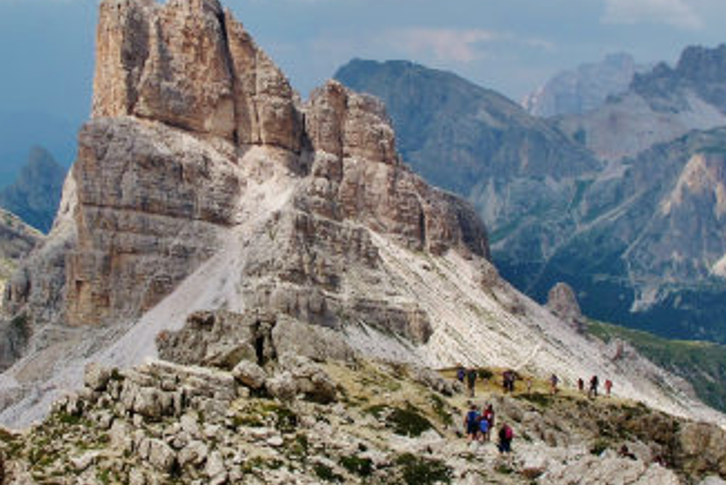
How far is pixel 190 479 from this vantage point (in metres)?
39.3

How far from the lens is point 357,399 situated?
5807cm

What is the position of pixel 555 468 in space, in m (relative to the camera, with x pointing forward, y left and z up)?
(43.45, -7.75, -9.25)

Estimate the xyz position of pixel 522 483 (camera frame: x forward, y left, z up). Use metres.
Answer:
(43.49, -6.43, -9.92)

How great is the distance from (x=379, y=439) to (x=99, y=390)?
13.3m

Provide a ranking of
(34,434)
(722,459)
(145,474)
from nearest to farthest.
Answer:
(145,474) < (34,434) < (722,459)

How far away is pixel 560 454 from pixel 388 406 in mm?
10441

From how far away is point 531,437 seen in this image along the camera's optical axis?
220ft

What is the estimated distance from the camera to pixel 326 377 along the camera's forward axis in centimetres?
5650

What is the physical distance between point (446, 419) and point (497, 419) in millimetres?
7006

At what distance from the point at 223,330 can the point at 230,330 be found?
0.68 metres

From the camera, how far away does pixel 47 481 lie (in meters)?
38.4

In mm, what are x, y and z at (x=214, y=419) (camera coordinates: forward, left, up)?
(45186, 6349, -7682)

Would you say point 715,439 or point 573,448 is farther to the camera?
point 715,439

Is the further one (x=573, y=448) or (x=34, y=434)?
(x=573, y=448)

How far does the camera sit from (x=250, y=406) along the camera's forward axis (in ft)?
160

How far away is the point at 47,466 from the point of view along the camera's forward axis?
1595 inches

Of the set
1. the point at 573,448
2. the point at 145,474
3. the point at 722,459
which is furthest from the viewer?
the point at 722,459

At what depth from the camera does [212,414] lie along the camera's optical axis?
45.7 metres

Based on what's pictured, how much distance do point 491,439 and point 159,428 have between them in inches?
985

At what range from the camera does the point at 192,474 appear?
130 feet

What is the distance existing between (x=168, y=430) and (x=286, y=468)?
17.1 feet

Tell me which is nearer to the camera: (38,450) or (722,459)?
(38,450)
